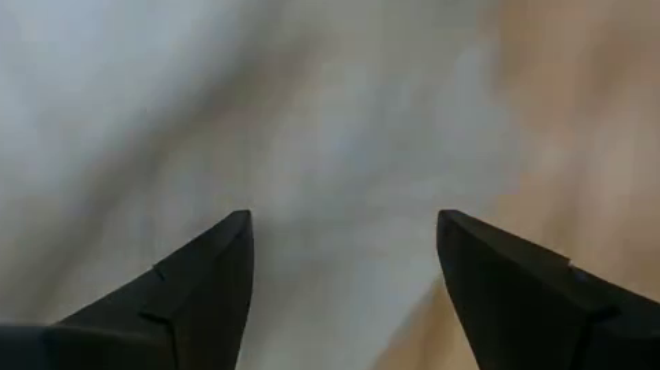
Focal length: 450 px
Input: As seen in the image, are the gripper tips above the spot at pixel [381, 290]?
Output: Yes.
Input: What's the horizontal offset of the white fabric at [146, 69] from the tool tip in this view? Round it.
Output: Just about 7 cm left.
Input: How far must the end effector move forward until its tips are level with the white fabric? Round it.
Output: About 7 cm along the axis.
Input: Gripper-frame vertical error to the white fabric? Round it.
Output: That's 3 cm up, gripper frame.
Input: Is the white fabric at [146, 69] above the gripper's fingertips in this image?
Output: Yes.
